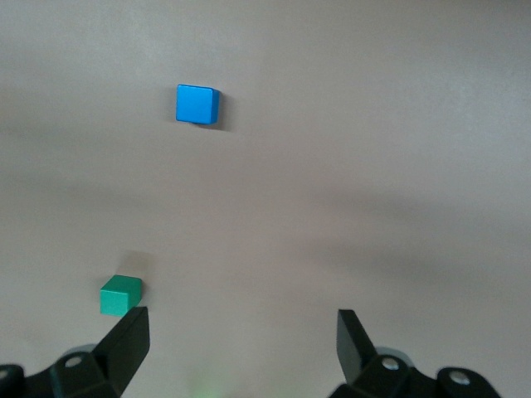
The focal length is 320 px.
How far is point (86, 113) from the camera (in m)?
0.497
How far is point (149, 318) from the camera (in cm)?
60.0
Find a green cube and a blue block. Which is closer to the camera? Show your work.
Green cube: at (120, 294), depth ~ 53.3 cm
Blue block: at (197, 103), depth ~ 43.9 cm
Compare the depths: 43.9 < 53.3
Answer: blue block
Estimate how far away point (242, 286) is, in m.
0.571
